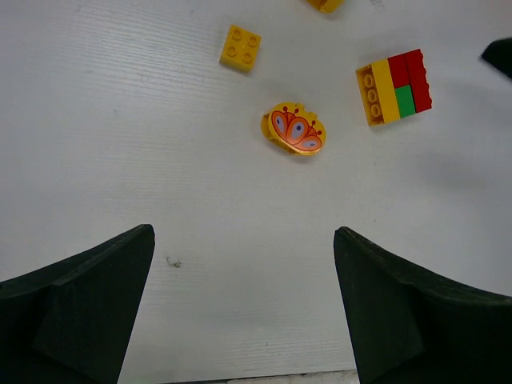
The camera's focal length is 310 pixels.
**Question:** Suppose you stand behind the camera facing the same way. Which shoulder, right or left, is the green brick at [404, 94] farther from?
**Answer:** left

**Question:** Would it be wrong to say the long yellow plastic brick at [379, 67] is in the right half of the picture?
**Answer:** no

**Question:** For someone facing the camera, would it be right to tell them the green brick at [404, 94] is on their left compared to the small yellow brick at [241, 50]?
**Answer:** yes

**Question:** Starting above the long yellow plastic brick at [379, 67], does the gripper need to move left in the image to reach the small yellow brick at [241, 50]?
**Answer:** yes

